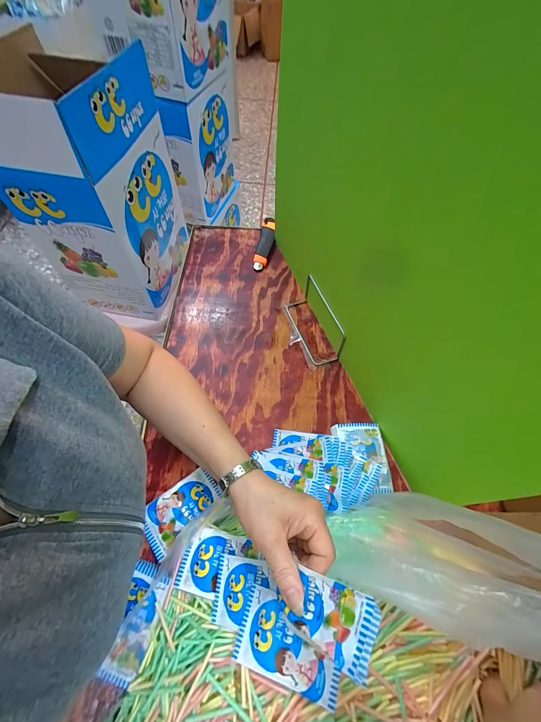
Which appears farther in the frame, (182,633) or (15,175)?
(15,175)

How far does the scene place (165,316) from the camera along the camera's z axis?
88.8cm

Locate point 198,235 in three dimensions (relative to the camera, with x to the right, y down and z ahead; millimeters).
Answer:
(-175, -306, 744)

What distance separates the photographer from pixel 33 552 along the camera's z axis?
0.191 metres

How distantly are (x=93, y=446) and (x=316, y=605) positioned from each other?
0.727ft

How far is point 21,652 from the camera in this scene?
16.4 centimetres

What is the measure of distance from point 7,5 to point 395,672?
2479 millimetres

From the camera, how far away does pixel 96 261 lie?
2.276 feet

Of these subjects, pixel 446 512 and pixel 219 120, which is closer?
pixel 446 512

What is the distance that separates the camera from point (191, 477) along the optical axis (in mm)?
428

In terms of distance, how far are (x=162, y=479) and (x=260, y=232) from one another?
1.923ft

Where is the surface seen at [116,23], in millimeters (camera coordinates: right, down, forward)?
(-390, -859, 789)

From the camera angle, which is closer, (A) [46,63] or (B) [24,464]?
(B) [24,464]

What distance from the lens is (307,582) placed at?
0.253 m

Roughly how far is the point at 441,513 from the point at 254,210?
1.966 metres

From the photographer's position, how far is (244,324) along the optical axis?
0.603 meters

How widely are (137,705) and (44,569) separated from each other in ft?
0.827

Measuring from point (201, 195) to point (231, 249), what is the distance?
50.2 cm

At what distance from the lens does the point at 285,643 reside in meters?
0.303

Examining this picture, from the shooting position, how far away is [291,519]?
27.2 centimetres

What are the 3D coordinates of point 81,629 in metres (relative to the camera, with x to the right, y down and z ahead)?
(-0.125, 0.177, 0.198)

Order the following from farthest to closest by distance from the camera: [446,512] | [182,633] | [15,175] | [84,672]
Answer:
1. [15,175]
2. [182,633]
3. [446,512]
4. [84,672]

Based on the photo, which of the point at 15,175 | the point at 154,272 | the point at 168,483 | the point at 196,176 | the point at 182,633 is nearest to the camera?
the point at 182,633
